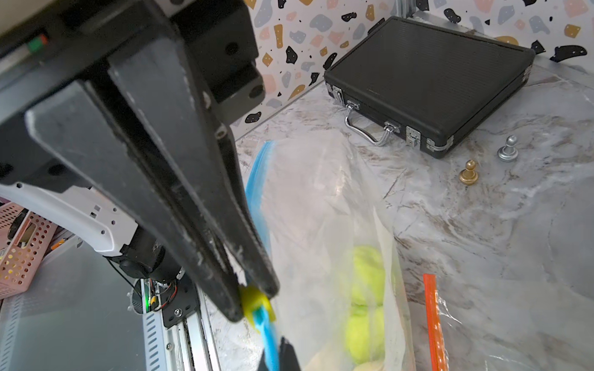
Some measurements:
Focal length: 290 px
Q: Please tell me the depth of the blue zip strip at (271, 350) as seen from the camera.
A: ~8.2 centimetres
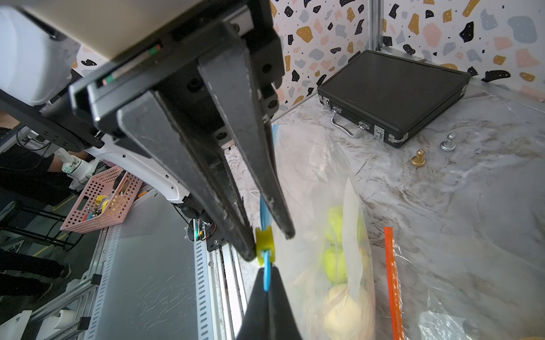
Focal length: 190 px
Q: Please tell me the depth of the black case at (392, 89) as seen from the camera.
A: ~48.0 centimetres
